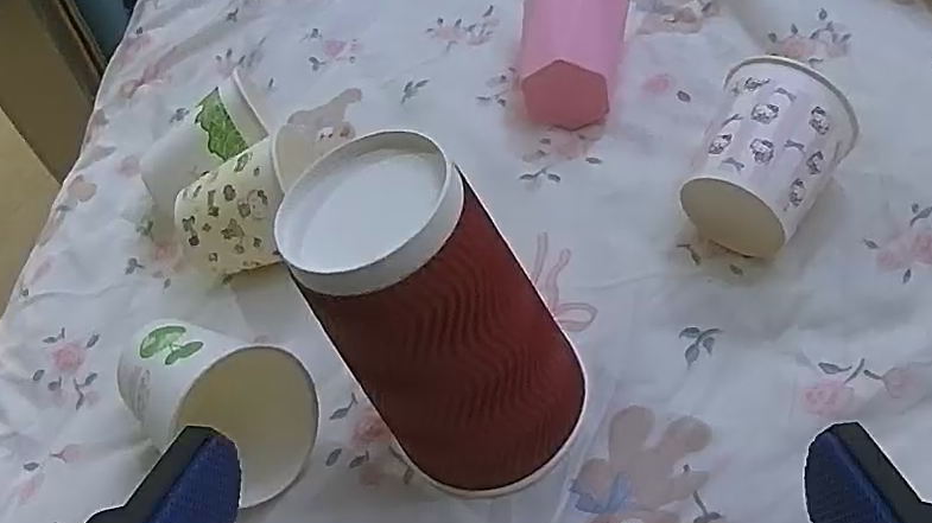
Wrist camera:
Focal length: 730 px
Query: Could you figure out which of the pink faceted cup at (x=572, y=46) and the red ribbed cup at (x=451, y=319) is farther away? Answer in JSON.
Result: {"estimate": "pink faceted cup"}
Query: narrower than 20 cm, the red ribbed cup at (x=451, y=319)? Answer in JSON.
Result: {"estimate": true}
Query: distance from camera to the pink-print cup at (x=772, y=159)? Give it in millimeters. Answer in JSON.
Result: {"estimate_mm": 297}
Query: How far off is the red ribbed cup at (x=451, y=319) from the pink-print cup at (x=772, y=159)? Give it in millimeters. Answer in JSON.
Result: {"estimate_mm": 159}
